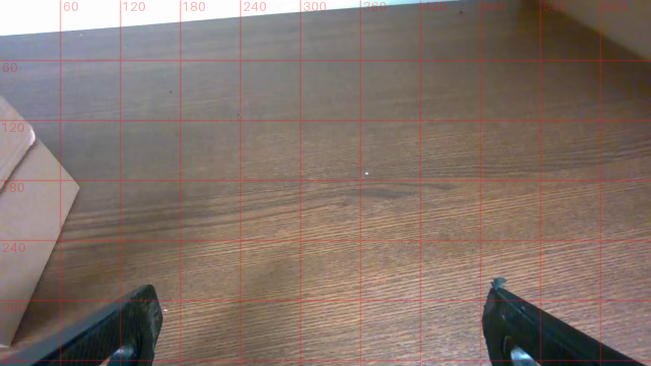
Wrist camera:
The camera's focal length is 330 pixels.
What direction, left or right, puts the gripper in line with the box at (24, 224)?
Left.
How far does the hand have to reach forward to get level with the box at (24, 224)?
12.1 centimeters.
